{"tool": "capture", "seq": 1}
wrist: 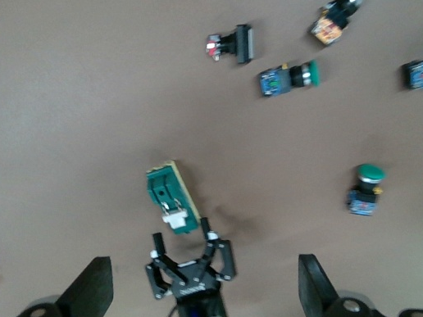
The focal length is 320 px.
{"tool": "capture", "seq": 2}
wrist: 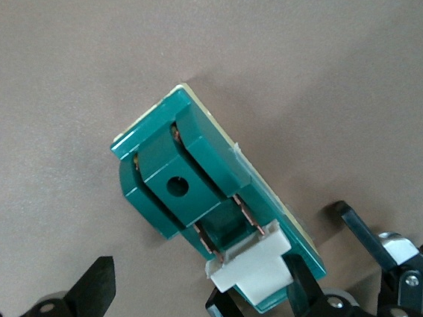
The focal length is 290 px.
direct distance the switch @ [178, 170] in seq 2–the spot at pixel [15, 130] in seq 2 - 4 inches
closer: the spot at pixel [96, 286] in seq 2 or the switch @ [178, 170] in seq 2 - the switch @ [178, 170] in seq 2
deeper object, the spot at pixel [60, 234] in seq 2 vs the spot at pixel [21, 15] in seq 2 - the spot at pixel [60, 234] in seq 2
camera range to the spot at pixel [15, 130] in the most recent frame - 6 inches
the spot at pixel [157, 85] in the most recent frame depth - 6 inches
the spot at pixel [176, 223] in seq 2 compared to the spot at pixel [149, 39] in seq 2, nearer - the spot at pixel [176, 223] in seq 2
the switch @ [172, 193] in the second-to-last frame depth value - 19 inches
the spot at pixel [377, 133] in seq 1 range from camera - 18 inches
